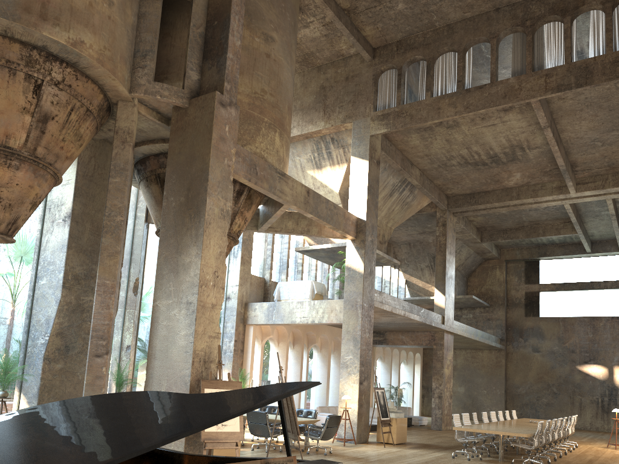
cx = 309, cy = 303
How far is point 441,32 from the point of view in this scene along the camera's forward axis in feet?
48.3

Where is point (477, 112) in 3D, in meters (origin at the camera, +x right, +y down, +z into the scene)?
(4.39, -4.99, 13.86)

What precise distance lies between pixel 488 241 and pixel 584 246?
15.2 feet

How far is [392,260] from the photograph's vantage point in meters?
19.6

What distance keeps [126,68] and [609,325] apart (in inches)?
994

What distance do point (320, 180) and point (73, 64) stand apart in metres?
10.2

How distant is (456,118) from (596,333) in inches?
647

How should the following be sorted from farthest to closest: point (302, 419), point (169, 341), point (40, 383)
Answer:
1. point (302, 419)
2. point (40, 383)
3. point (169, 341)

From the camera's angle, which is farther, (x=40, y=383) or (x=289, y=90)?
(x=289, y=90)

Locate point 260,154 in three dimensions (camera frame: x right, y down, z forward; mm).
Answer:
(-1077, -3296, 11757)

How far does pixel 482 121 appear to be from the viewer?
1547 cm

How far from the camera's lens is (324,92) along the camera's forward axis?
16657mm

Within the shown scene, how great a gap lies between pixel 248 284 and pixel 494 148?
30.0 ft

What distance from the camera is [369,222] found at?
1526 centimetres

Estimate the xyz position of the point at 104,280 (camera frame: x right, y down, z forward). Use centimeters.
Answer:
(-347, -39, 899)

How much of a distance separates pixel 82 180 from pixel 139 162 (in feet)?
5.18

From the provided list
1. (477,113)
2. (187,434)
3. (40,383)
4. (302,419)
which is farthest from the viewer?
(477,113)

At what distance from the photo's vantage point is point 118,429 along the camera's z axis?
6.09ft

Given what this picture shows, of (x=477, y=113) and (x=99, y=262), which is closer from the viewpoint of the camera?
(x=99, y=262)

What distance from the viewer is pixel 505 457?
1337 cm

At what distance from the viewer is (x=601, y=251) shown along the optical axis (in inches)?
1045

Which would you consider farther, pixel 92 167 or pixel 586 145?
pixel 586 145

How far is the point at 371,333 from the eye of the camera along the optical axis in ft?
49.8
